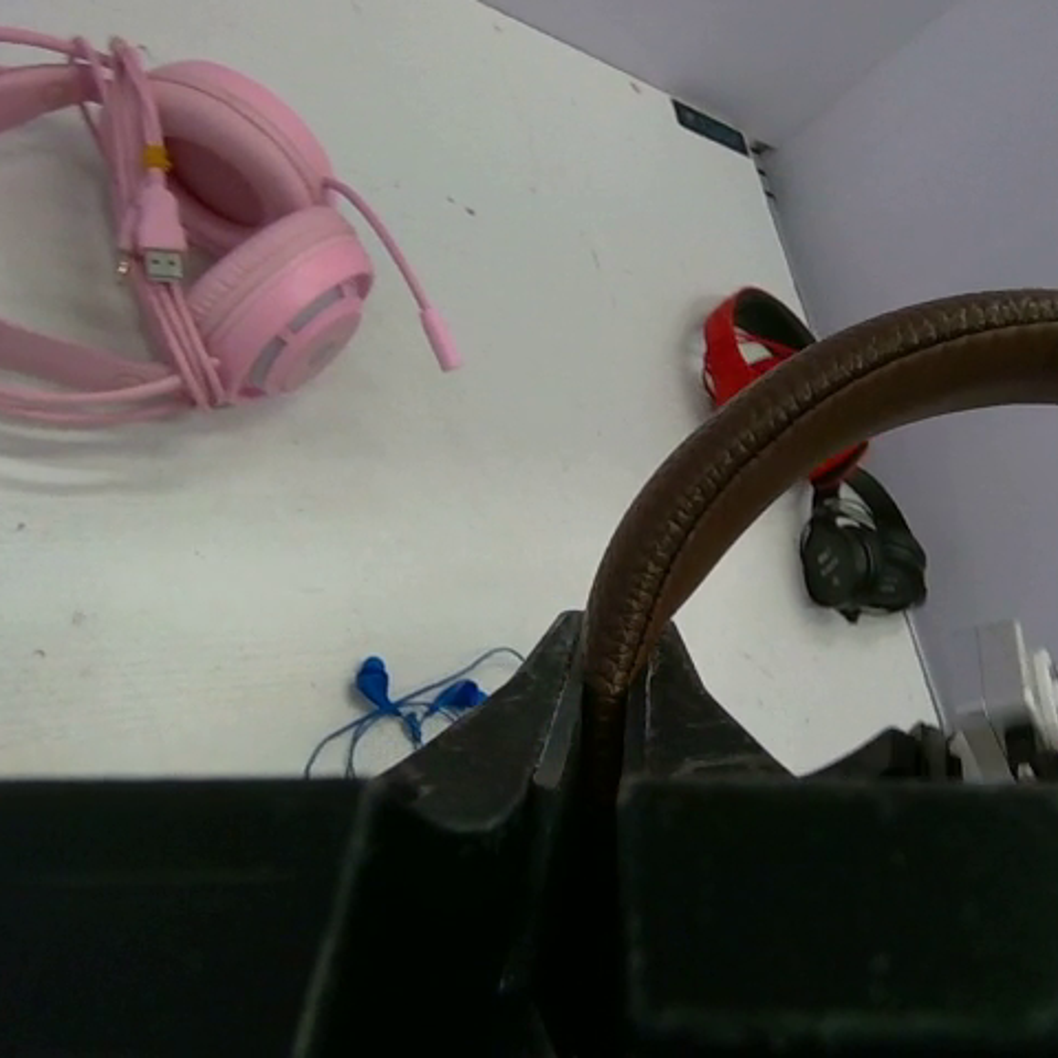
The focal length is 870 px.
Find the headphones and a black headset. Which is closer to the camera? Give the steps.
Headphones: pixel (219, 170), depth ~ 40.4 cm
Black headset: pixel (860, 552), depth ~ 68.5 cm
Depths: 40.4 < 68.5
Answer: headphones
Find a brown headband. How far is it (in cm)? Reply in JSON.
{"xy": [1012, 347], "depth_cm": 11.5}
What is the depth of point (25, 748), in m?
0.34
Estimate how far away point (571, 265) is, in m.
0.66
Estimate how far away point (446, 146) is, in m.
0.61
